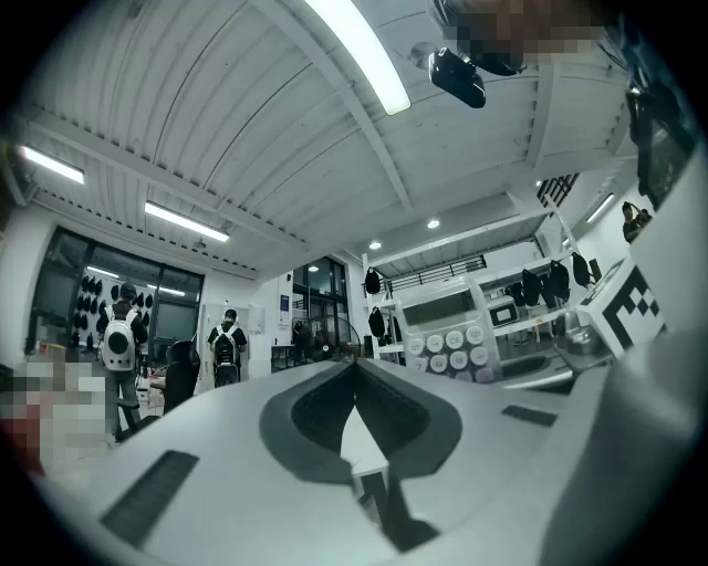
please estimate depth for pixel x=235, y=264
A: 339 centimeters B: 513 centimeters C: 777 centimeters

A: 339 centimeters

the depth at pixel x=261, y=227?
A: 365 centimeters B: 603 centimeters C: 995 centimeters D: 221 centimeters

D: 221 centimeters

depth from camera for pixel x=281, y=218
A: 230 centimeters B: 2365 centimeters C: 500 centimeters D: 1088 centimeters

A: 230 centimeters

